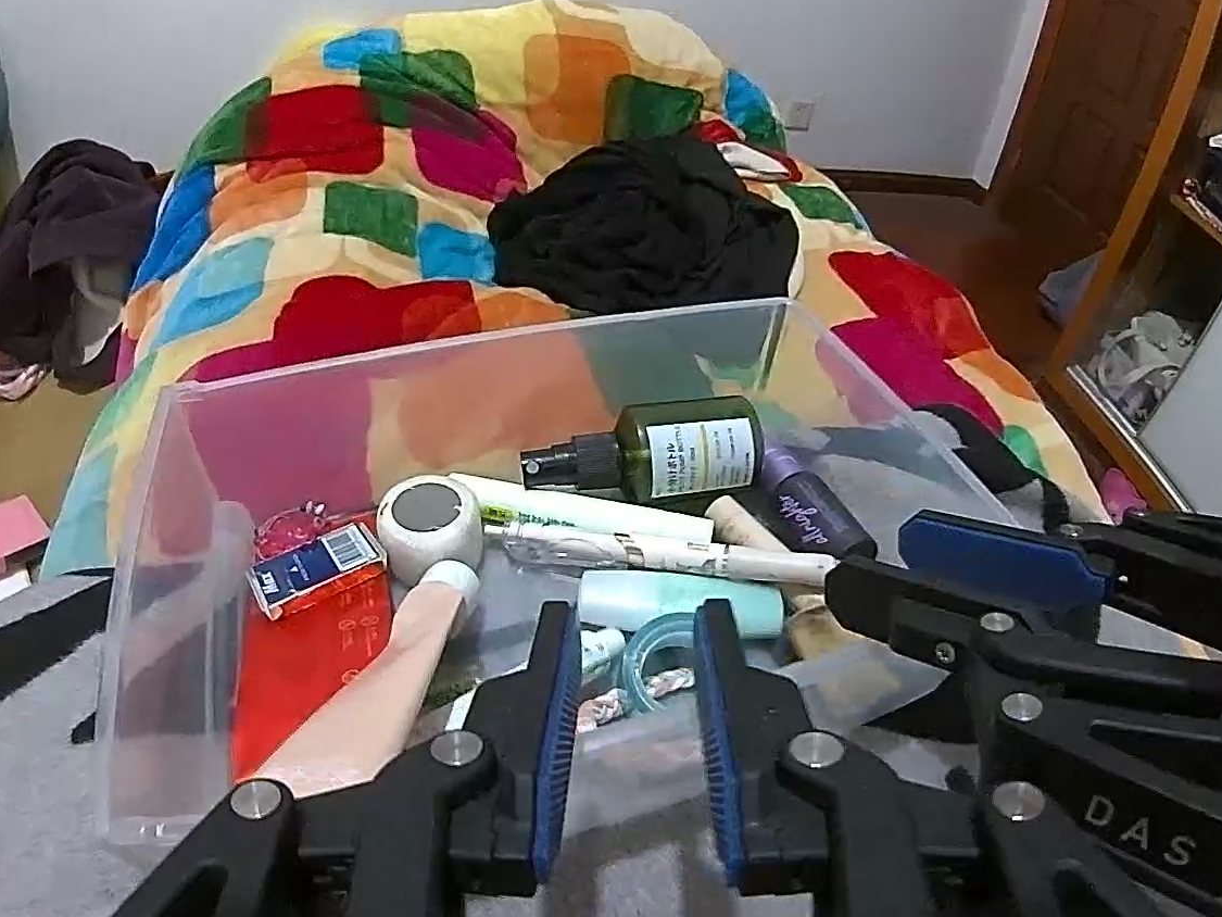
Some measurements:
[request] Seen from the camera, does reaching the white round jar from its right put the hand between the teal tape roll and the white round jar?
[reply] yes
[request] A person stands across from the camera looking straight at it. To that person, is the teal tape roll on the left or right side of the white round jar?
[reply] left
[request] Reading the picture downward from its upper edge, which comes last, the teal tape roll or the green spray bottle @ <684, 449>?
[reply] the teal tape roll
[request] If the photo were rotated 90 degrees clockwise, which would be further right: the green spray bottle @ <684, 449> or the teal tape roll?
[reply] the green spray bottle
